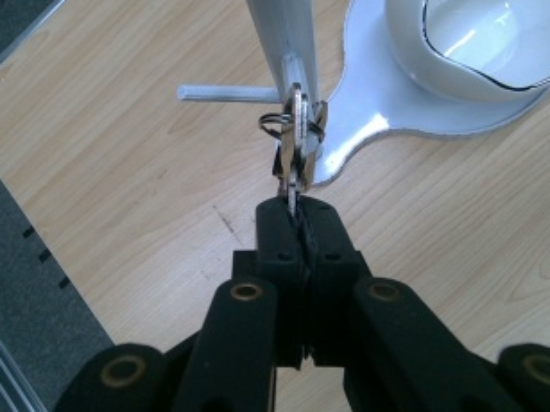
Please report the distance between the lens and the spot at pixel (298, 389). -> 31.5cm.
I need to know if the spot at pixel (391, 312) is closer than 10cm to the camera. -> Yes.
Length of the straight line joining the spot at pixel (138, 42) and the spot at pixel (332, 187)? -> About 22.8cm, straight-line.
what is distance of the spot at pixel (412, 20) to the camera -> The depth is 23.6cm.
